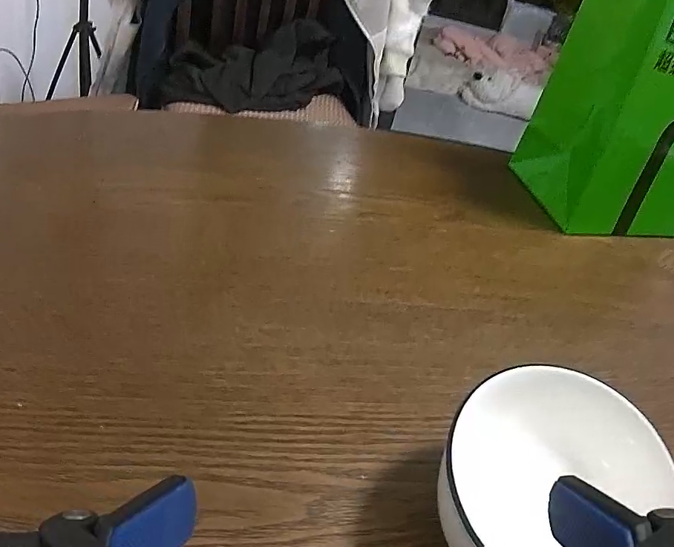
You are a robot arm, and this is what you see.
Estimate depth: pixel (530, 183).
479 millimeters
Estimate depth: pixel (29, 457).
217 millimeters
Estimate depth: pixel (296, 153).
442 millimeters
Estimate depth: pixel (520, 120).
2543 millimeters
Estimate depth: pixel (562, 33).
3243 millimeters
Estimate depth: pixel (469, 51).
2865 millimeters
